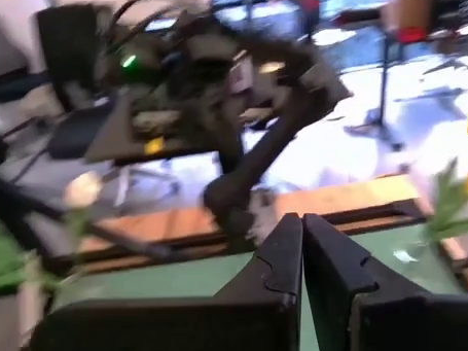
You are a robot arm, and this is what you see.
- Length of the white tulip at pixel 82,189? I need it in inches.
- 2.0 inches
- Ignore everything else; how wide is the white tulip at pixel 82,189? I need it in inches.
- 1.4 inches
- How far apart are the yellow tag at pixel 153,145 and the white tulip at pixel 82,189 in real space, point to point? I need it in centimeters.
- 10.1 centimeters
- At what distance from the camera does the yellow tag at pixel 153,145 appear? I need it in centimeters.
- 39.1 centimeters
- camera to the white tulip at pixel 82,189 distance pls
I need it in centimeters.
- 39.5 centimeters
